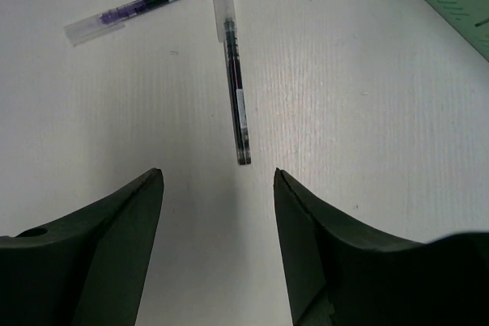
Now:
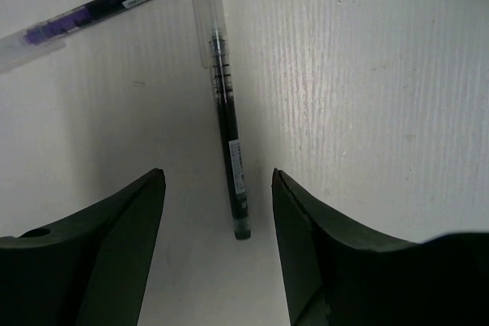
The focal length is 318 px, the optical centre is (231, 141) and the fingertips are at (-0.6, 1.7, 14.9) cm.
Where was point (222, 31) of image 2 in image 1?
[232, 17]
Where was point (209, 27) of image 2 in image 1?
[224, 15]
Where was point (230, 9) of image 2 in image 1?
[238, 6]
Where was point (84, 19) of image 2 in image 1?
[141, 8]
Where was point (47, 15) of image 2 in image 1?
[116, 5]
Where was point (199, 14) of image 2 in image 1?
[217, 7]
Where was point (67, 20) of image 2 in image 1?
[130, 8]
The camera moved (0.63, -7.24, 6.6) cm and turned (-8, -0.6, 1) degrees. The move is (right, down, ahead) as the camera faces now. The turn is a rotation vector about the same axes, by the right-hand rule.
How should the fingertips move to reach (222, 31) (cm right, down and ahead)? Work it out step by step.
Same point in image 1: (232, 17)
Lens distortion: small
Corrected for the turn = (232, 17) rotated by (8, 0.6, -1) degrees = (233, -38)
Parallax in y = -38 − 31 = -69 px
Pixels from centre = -38 − 141 = -179 px
Depth = (focal length × move down − pixels from centre × move ahead) / parallax = (318 × (-7.24) − (-179) × 6.6) / (-69) = (-2302.32 − (-1181.4)) / (-69) = -1120.92 / (-69) = 16.2 cm
Right of the camera = (x − centre x) × depth / focal length = (222 − 231) × 16.2 / 318 = -0.5 cm
Down from the camera = (y − centre y) × depth / focal length = (31 − 141) × 16.2 / 318 = -5.6 cm
Offset = (right, down, depth) − fingertips = (-0.5, -5.6, 16.2) − (-0.6, 1.7, 14.9) = (0.1, -7.3, 1.3) cm
Between the fingers? no
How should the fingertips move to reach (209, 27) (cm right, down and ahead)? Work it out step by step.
Same point in image 1: (224, 15)
Lens distortion: small
Corrected for the turn = (224, 15) rotated by (8, 0.6, -1) degrees = (224, -40)
Parallax in y = -40 − 27 = -67 px
Pixels from centre = -40 − 141 = -181 px
Depth = (focal length × move down − pixels from centre × move ahead) / parallax = (318 × (-7.24) − (-181) × 6.6) / (-67) = (-2302.32 − (-1194.6)) / (-67) = -1107.72 / (-67) = 16.5 cm
Right of the camera = (x − centre x) × depth / focal length = (209 − 231) × 16.5 / 318 = -1.1 cm
Down from the camera = (y − centre y) × depth / focal length = (27 − 141) × 16.5 / 318 = -5.9 cm
Offset = (right, down, depth) − fingertips = (-1.1, -5.9, 16.5) − (-0.6, 1.7, 14.9) = (-0.5, -7.6, 1.6) cm
Between the fingers? no
